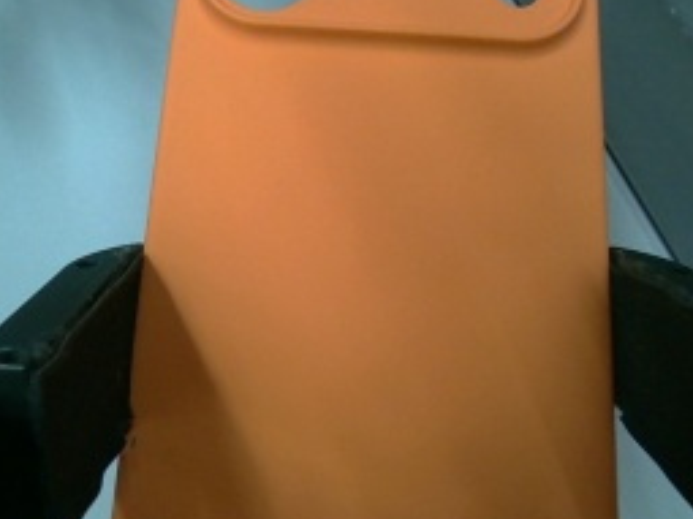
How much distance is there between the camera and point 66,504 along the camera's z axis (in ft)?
0.213

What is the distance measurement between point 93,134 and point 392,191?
0.115 m

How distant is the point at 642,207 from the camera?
0.163 meters

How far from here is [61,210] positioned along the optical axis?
158 millimetres

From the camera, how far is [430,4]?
0.084 metres

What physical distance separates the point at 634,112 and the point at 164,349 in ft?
0.482

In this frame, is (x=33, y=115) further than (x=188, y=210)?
Yes

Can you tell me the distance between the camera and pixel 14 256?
0.154 metres

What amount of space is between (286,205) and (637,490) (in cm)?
11.7

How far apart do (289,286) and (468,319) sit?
0.025 metres

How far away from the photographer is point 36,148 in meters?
0.162

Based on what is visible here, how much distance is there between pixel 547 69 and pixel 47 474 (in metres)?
0.082

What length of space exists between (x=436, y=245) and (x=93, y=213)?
0.111 m

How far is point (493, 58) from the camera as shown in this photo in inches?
3.34

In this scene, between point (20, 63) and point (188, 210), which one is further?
point (20, 63)

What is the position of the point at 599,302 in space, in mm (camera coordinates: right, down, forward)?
(35, 6, 85)

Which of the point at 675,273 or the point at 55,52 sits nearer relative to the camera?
the point at 675,273

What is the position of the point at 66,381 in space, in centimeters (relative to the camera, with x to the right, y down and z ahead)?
(-3.1, 1.3, 6.4)

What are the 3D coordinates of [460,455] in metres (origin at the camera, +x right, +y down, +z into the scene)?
(0.015, 0.026, 0.081)

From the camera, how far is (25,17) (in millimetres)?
172

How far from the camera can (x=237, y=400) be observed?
81mm
